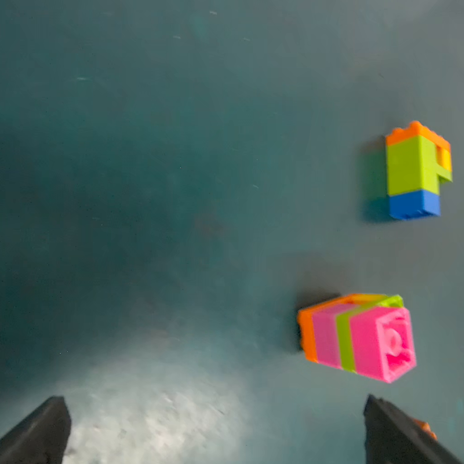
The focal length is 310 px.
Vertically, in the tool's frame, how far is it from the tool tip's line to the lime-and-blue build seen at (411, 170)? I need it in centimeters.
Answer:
up 2.1 centimetres
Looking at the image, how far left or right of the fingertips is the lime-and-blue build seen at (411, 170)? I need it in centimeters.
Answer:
right 17.3 centimetres
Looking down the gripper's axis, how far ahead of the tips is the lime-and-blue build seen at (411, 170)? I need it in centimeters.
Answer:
21.1 centimetres
